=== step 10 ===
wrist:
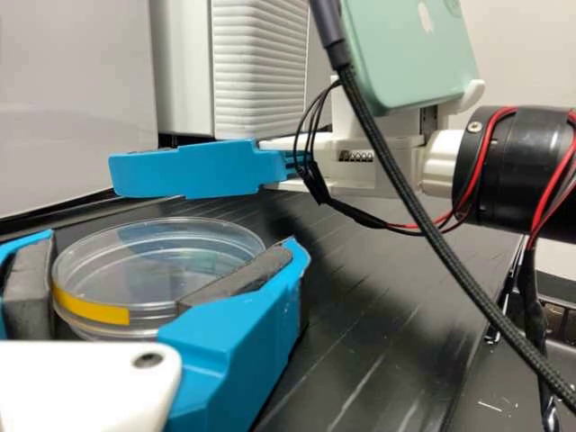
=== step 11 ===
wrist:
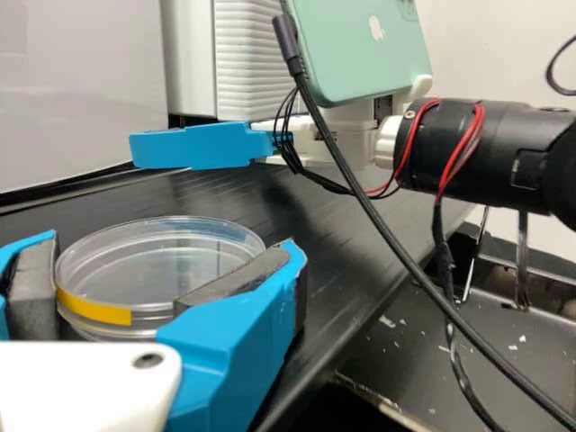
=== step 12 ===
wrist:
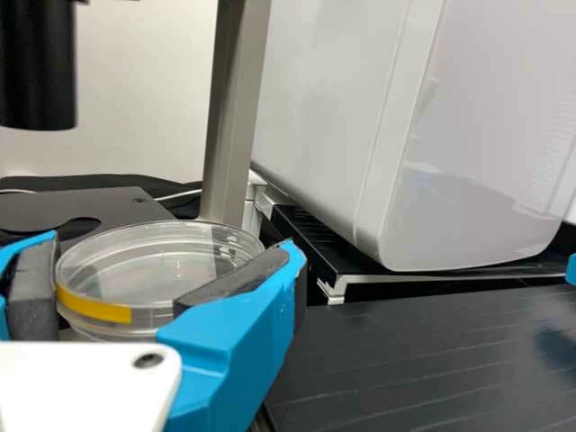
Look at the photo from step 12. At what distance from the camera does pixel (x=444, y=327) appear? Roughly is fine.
about 283 mm

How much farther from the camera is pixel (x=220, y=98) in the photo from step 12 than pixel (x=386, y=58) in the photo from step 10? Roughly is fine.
162 mm

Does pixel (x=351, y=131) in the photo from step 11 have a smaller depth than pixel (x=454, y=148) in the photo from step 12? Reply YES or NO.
YES

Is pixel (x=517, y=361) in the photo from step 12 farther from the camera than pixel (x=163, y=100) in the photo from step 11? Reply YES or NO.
NO

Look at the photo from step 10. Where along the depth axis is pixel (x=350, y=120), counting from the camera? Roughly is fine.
about 220 mm

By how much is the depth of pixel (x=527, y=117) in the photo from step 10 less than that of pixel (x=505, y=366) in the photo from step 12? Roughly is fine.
84 mm

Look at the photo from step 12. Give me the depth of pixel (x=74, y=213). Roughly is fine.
about 305 mm

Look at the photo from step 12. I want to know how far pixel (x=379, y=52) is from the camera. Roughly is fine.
about 298 mm

